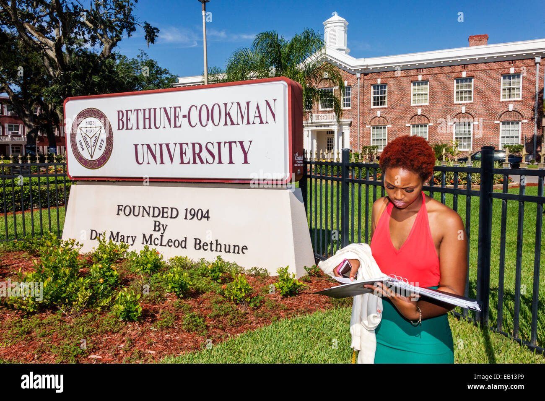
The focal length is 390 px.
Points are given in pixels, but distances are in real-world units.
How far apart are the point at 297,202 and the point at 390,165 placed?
138 inches

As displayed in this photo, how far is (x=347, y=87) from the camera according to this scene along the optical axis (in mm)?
33281

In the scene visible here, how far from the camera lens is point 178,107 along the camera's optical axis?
6066 millimetres

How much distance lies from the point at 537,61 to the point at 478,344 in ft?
107

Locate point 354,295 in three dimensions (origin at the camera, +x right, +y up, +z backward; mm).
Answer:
(438, -506, -2062)

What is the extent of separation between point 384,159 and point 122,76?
3260 cm

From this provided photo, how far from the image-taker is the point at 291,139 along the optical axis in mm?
5297

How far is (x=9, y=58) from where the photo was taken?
29.6 meters

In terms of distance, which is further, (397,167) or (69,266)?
(69,266)

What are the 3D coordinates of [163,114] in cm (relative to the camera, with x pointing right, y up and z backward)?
(-176, 138, -622)

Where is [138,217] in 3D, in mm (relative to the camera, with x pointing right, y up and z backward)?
(-2281, -289, -6566)

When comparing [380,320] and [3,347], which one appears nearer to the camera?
[380,320]

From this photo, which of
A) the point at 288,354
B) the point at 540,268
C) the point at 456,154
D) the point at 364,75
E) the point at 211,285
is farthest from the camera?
the point at 364,75

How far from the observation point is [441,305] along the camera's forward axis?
1842 millimetres

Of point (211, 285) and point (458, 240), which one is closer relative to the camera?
point (458, 240)

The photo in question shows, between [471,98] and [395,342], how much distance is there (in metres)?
33.4

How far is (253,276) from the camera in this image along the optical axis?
5.51 meters

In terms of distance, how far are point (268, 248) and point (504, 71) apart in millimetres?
31517

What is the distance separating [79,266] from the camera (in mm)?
5762

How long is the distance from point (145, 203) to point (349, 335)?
13.7 feet

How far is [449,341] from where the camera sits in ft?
6.64

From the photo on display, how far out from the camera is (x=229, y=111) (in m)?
5.70

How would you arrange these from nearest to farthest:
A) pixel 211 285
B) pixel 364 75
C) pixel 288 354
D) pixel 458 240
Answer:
pixel 458 240
pixel 288 354
pixel 211 285
pixel 364 75
